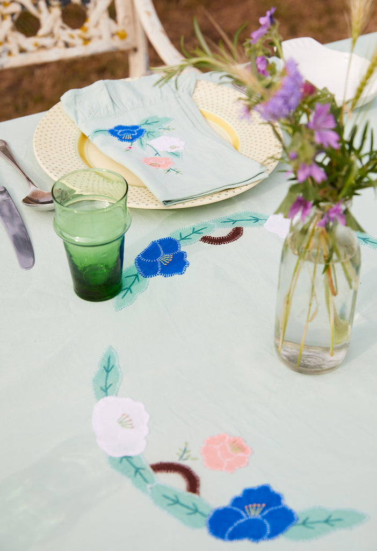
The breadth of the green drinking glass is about 2.6in.
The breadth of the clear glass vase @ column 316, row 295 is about 2.4in.
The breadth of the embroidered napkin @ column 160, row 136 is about 4.9in.
